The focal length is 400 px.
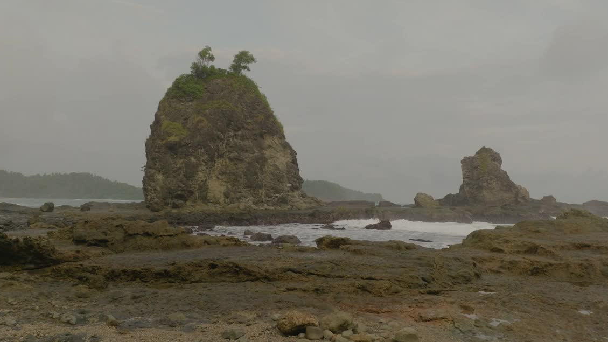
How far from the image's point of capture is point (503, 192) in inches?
2086

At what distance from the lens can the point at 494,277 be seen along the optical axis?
10.8 metres

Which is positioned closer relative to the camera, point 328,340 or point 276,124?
point 328,340

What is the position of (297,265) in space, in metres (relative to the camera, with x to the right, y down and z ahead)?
(-0.17, 2.40, 10.17)

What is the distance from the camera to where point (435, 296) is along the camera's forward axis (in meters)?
8.81

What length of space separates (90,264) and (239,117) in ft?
119

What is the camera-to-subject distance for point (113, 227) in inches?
546

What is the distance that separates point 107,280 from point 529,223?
53.6 feet

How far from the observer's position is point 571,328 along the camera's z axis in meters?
7.05

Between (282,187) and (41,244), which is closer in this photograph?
(41,244)

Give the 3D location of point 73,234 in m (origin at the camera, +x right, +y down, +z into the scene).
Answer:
(-7.76, 2.12, 13.53)

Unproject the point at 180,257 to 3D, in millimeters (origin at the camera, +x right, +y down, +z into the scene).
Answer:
(-3456, 2424, 11260)

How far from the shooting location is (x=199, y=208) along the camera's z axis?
39.7 m

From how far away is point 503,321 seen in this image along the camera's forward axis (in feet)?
24.0

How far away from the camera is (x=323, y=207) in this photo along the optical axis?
45.9 m

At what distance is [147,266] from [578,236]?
15.7 m

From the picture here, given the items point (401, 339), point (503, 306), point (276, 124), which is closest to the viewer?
point (401, 339)

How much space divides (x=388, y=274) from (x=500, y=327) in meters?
3.01

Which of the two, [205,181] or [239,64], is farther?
[239,64]

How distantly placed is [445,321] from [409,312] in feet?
2.36

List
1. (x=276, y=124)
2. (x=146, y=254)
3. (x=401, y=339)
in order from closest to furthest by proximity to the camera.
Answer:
(x=401, y=339), (x=146, y=254), (x=276, y=124)

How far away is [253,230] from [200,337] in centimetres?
2301

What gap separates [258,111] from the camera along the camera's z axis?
47891mm
